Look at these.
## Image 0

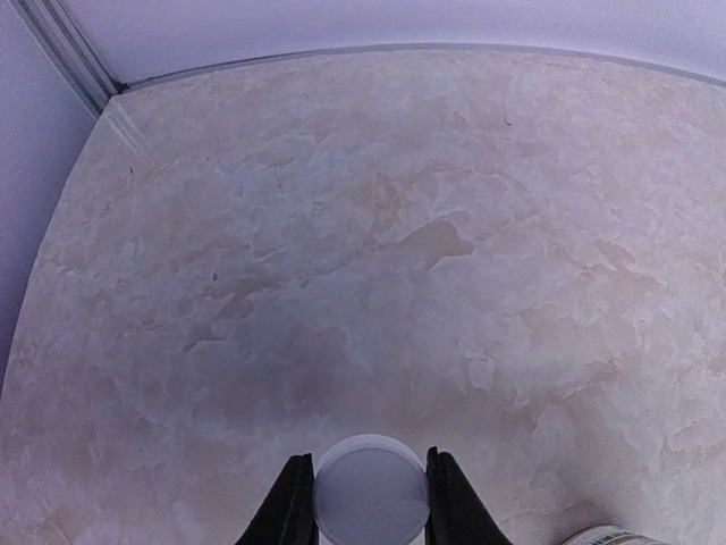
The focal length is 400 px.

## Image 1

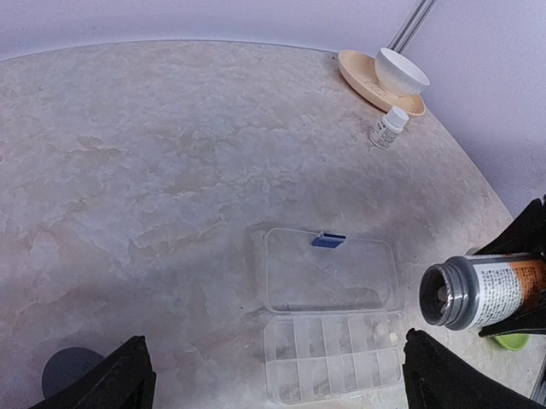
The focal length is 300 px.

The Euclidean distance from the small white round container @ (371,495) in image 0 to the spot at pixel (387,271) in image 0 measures 15.2 centimeters.
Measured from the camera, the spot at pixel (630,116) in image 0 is 25.7 centimeters away.
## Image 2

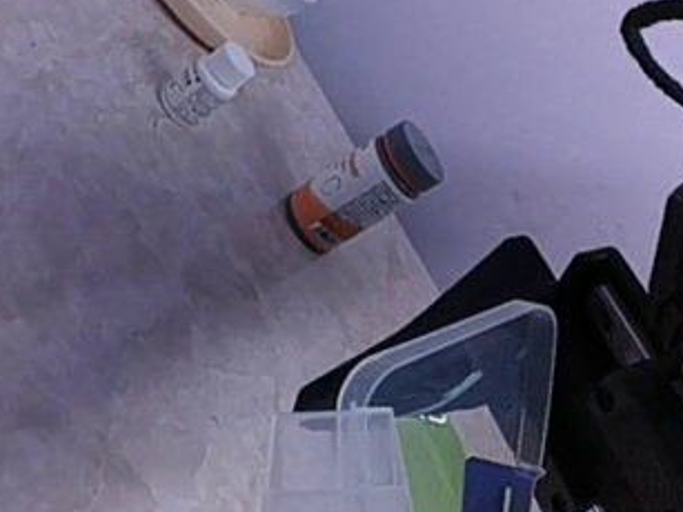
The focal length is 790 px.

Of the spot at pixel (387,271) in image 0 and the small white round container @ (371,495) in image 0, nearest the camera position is the small white round container @ (371,495) in image 0.
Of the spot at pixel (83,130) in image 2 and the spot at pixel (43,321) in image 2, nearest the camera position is the spot at pixel (43,321) in image 2.
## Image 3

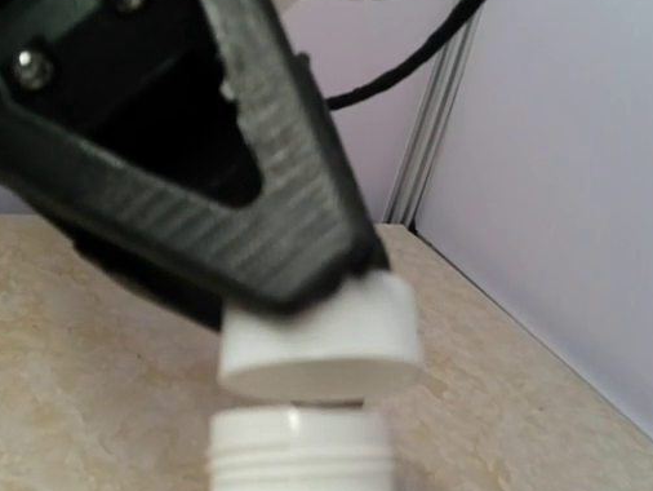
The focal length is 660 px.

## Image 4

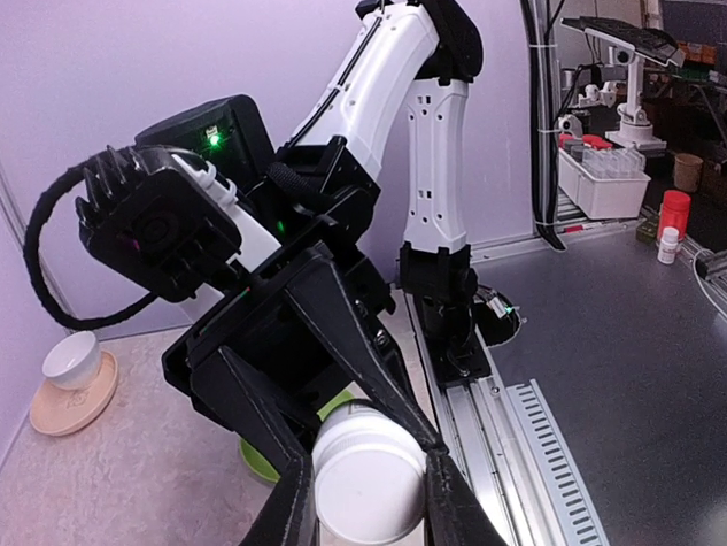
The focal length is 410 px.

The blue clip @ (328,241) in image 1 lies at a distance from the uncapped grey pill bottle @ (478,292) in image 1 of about 13.8 centimeters.
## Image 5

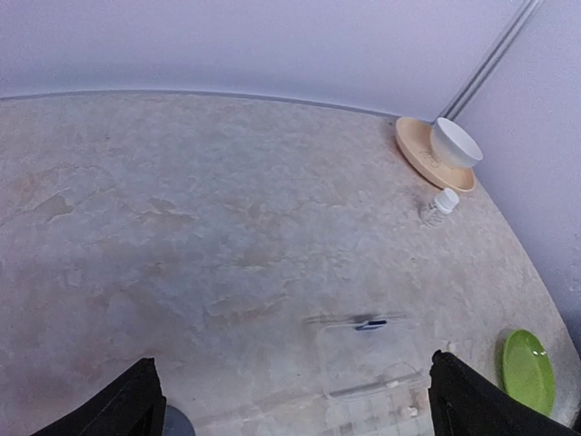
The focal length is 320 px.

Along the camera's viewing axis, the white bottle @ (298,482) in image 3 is 7.4 centimeters out.
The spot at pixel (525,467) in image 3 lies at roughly 52.2 centimeters from the camera.
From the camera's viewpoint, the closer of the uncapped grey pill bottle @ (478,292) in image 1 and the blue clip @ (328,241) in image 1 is the uncapped grey pill bottle.
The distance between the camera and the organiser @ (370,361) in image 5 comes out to 28.2 centimeters.
